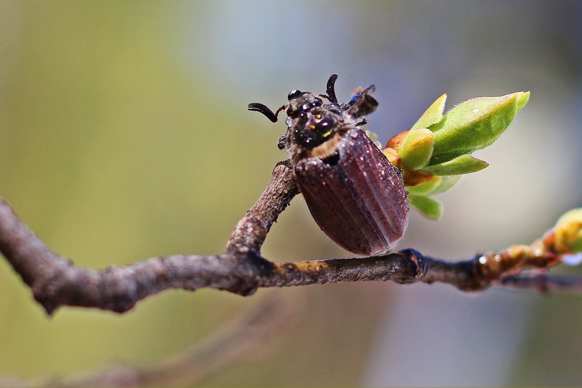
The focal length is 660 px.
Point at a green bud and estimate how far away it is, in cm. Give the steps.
Position in the image: (474, 125)
Opposite edges: (430, 159), (528, 92)
Apparent span = sqrt((528 - 430)^2 + (159 - 92)^2) = 119 px
Actual span ≈ 1.2 cm
Distance = focal length * actual span / apparent span = 660 * 1.2 / 119 = 6.7 cm
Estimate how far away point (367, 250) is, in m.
0.065
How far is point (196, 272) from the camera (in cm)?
5.2
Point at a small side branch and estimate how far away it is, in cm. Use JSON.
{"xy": [264, 212], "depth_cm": 6.0}
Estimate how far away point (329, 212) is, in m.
0.063
